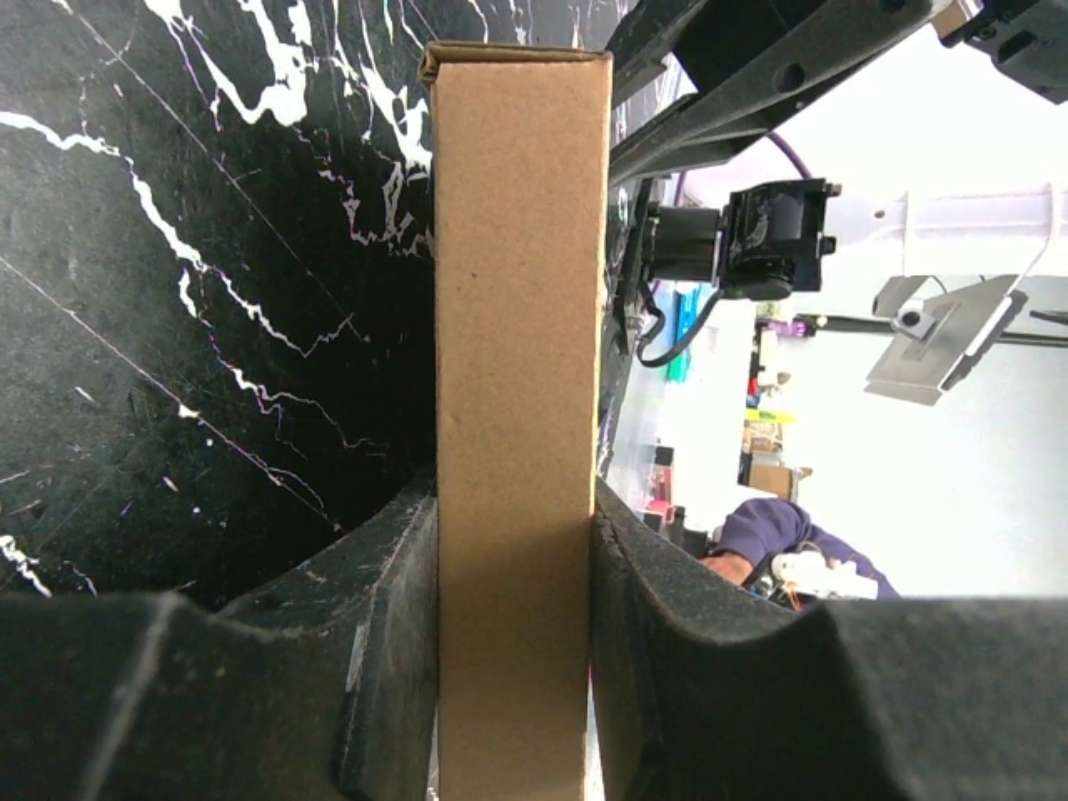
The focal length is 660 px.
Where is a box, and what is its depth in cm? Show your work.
Location: (521, 112)
Edges: (438, 422), (594, 422)
Apparent size = 594 - 438 = 156 px
True size ≈ 2.7 cm
Distance from the camera = focal length * true size / apparent size = 660 * 2.7 / 156 = 11.4 cm
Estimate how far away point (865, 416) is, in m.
2.89
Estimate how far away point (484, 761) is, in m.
0.12
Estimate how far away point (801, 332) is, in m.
3.14
